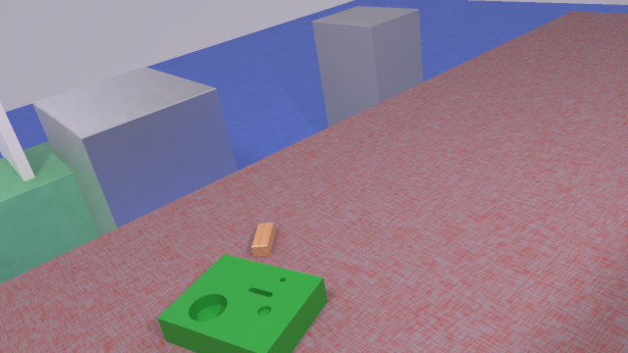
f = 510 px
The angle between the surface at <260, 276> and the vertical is 90 degrees.
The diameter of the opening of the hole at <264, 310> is 1.4 cm.
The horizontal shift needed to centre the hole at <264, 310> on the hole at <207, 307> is 6.1 cm.
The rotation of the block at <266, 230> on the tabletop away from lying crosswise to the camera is 85 degrees.
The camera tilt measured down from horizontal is 28 degrees.
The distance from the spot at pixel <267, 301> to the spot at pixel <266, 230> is 15.3 cm.
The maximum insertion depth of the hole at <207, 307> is 1.5 cm.
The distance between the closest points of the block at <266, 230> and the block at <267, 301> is 3.9 cm.
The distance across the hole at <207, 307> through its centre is 4.0 cm.
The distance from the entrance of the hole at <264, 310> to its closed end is 0.4 cm.
